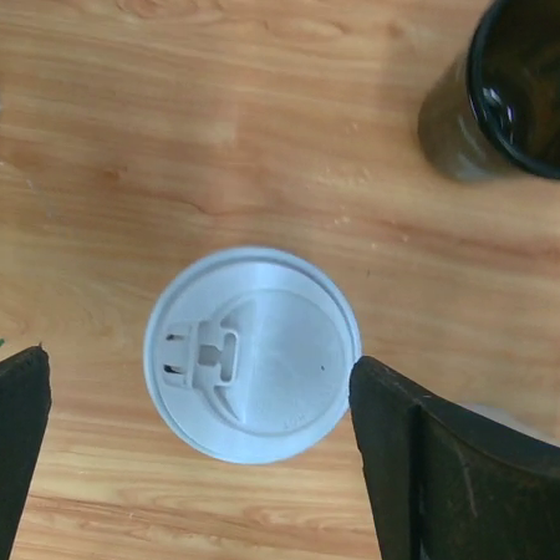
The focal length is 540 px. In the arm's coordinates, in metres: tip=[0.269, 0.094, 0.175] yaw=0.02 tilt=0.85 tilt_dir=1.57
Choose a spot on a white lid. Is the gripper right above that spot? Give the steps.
White lid: at (253, 335)
Going straight down, the gripper lands at: (203, 337)
Offset right in the image: about 0.020 m
Offset up in the image: about 0.001 m
Image right, in the arm's axes = (cos(yaw), sin(yaw)) = (cos(0.02), sin(0.02)) = (1.000, 0.020)
Image up, in the arm's axes = (-sin(yaw), cos(yaw)) = (-0.020, 1.000)
Move = offset right * image right + offset up * image up = 0.020 * (1.000, 0.020) + 0.001 * (-0.020, 1.000) = (0.020, 0.001) m
Goal = tip + move = (0.269, 0.094) + (0.020, 0.001) = (0.289, 0.095) m
Length of the move = sqrt(0.020^2 + 0.001^2) = 0.02002 m
Lined up (within 0.02 m)? 0.02002 >= 0.02, so no
